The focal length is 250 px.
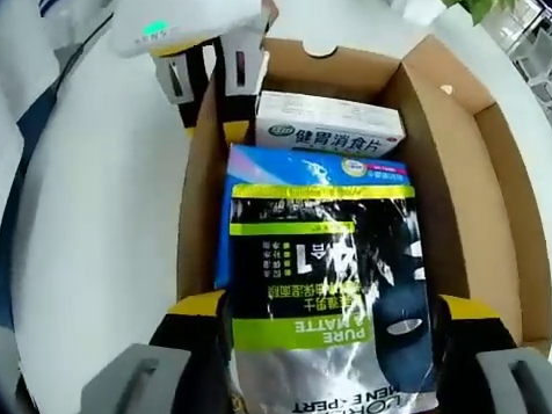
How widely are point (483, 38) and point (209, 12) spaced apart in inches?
38.02

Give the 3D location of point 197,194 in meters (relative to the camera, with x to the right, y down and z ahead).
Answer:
(-0.046, -0.007, 0.139)

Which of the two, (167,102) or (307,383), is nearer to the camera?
(307,383)

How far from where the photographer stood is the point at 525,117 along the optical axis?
32.3 centimetres

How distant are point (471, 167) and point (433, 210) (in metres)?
0.07

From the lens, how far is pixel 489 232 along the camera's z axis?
0.14 meters

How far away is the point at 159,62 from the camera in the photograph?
13.4 centimetres

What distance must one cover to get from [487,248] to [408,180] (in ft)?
0.28

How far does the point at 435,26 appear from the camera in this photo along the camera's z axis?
399mm

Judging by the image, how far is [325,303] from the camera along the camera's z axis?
128mm

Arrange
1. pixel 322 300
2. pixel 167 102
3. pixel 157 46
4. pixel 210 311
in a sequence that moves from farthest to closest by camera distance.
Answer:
1. pixel 167 102
2. pixel 322 300
3. pixel 210 311
4. pixel 157 46

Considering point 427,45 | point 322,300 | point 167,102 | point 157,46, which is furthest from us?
point 167,102

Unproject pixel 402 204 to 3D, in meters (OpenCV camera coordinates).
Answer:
(0.085, -0.001, 0.150)

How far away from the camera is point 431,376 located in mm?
109

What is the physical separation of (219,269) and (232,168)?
65mm

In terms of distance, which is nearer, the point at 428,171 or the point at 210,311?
the point at 210,311

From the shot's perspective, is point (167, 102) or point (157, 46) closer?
point (157, 46)

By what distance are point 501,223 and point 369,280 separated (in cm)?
16.1

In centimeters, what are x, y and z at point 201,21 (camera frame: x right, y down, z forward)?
(-3.2, -6.8, 7.0)

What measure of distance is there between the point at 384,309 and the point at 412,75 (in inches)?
7.31

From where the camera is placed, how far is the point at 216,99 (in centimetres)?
16.0

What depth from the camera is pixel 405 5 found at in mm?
357

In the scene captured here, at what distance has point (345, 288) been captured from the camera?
0.13 meters
